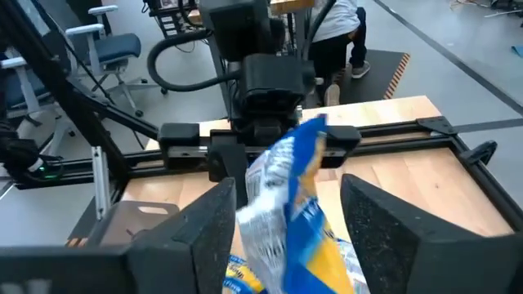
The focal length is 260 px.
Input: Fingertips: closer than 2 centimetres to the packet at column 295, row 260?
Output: no
